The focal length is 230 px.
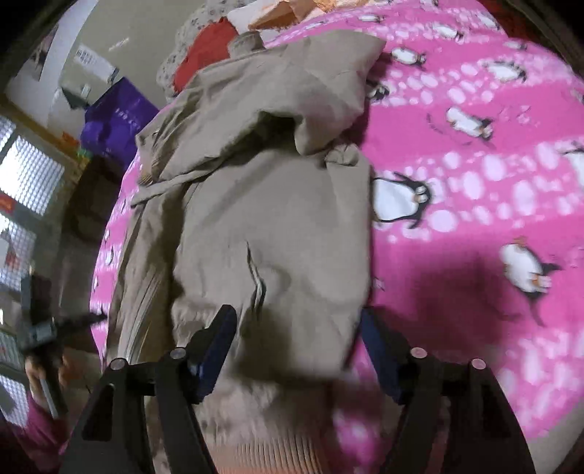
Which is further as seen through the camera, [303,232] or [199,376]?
[303,232]

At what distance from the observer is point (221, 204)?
20.9 centimetres

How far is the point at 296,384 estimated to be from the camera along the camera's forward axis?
120 millimetres

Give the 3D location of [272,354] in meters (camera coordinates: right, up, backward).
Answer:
(-0.015, -0.066, -0.132)

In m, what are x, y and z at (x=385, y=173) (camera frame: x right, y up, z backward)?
(0.068, 0.058, -0.152)

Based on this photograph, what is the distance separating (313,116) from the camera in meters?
0.141

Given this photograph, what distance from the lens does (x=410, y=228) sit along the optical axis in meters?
0.134

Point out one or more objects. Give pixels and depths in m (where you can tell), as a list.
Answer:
- jacket [263, 204]: 0.184 m
- pink cover [474, 146]: 0.119 m
- purple bag [114, 117]

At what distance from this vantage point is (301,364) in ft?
0.408

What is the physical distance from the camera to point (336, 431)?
0.107m

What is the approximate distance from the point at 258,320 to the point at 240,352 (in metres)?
0.025

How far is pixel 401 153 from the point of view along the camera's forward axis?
0.150 m

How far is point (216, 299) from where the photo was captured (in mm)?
167

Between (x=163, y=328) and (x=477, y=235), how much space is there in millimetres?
256

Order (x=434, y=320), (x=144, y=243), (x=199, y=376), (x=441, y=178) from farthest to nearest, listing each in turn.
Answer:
(x=144, y=243) → (x=441, y=178) → (x=434, y=320) → (x=199, y=376)

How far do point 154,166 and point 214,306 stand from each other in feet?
0.842

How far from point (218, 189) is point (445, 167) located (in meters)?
0.211

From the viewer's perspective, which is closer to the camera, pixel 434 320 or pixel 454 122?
pixel 434 320
